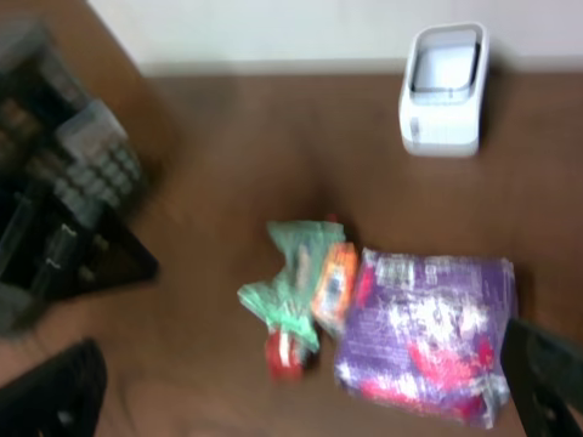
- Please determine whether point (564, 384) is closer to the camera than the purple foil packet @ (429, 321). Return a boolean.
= true
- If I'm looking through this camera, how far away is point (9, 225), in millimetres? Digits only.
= 235
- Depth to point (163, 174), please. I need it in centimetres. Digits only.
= 68.7
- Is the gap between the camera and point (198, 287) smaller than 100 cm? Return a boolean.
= true
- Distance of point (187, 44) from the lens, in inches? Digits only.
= 31.7
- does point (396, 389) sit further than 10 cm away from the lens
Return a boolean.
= true
